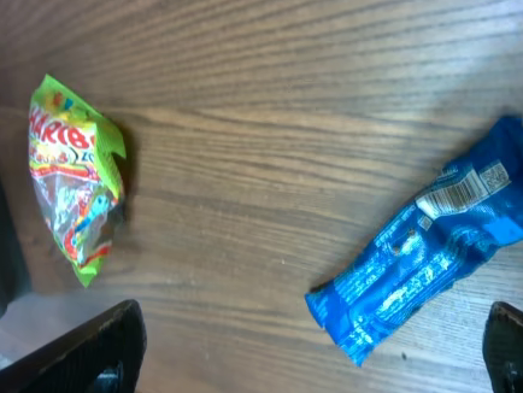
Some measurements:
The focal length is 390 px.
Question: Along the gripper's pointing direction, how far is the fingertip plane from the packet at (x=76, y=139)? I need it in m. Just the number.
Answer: 0.238

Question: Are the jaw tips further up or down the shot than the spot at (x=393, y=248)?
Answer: down

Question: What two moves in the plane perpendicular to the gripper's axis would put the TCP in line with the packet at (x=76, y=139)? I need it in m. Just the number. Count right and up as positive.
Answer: -0.200, -0.034

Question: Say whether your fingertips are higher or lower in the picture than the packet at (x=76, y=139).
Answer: lower

